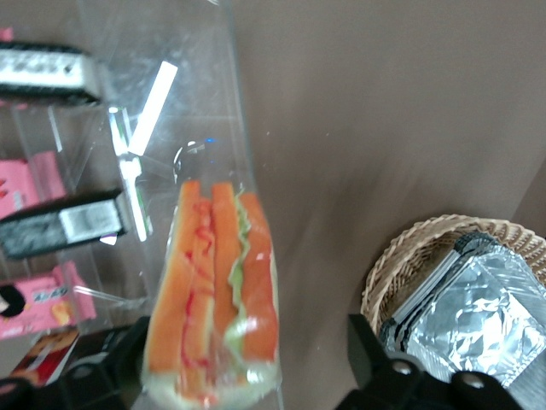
<question>Tell me whether the sandwich at (x=217, y=291) is closer to the camera than the spot at (x=176, y=218). True or false?</question>
<answer>True.</answer>
<question>Depth of the spot at (x=533, y=312) from the viewer, in centimetres? Leave out the unit.</question>
<answer>37.4</answer>
<question>the spot at (x=286, y=231) further than 80 cm from cam
True or false?</question>
<answer>False.</answer>
